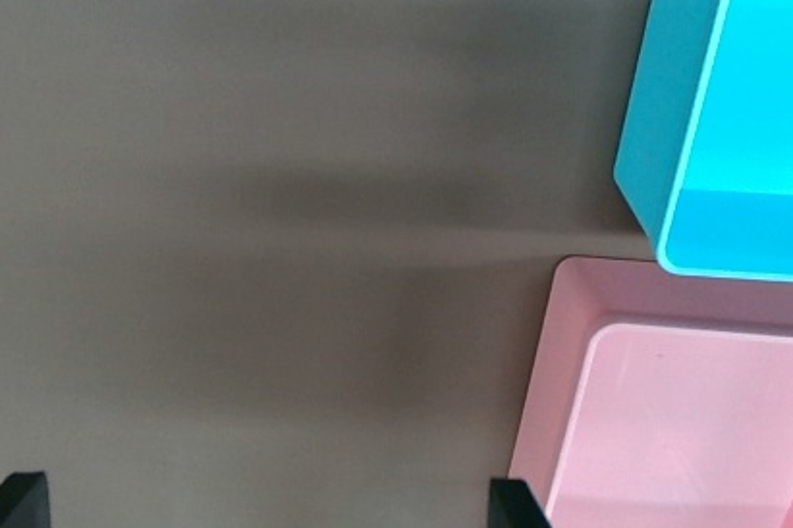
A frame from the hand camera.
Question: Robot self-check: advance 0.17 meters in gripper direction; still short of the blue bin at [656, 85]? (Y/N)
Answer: Y

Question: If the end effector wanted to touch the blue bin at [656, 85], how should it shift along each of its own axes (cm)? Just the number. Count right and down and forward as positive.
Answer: (19.2, -10.6, 24.9)

